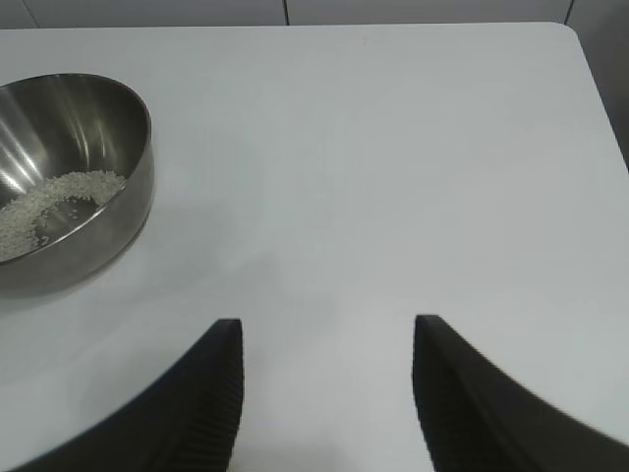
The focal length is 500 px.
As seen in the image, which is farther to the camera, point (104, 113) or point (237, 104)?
point (237, 104)

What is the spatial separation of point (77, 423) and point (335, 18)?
570 mm

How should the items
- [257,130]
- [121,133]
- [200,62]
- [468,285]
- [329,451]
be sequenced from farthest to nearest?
[200,62] → [257,130] → [121,133] → [468,285] → [329,451]

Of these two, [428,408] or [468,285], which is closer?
[428,408]

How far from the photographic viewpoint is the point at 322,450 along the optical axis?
11.45 inches

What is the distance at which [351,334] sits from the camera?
0.340 metres

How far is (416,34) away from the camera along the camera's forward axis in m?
0.603

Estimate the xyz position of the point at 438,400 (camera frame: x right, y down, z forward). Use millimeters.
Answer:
(24, 35, 100)

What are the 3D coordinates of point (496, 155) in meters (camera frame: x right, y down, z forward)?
(0.161, -0.062, 0.455)

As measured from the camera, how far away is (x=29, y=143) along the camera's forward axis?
431 mm

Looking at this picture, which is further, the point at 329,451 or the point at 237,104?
the point at 237,104

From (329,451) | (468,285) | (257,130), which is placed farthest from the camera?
(257,130)

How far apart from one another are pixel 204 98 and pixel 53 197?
0.180 m

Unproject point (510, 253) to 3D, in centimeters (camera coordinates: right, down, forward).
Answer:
(14.6, 2.1, 38.3)

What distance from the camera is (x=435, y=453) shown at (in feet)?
0.342

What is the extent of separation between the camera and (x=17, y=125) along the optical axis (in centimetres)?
42.3

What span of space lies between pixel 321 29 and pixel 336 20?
73mm

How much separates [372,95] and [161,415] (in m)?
0.482

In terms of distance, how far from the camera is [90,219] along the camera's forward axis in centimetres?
31.2

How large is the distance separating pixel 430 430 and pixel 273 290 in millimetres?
265

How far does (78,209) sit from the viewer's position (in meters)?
0.425

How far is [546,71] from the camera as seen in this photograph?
0.542m

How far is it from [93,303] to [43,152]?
0.159 m
